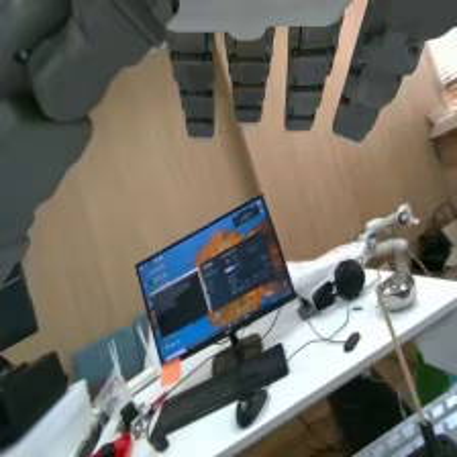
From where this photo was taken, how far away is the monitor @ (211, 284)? Around 42.3 inches.
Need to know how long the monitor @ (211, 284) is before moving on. 21.4 inches.
